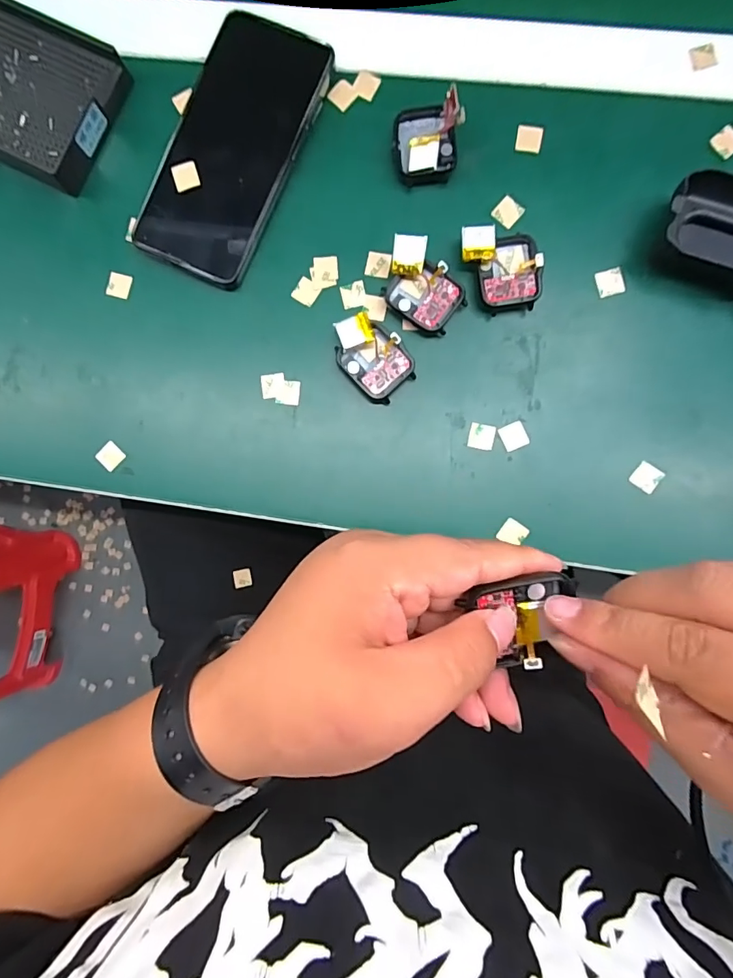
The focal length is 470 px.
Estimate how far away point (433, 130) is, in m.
0.288
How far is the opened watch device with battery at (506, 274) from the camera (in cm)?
28.9
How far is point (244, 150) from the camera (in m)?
0.295
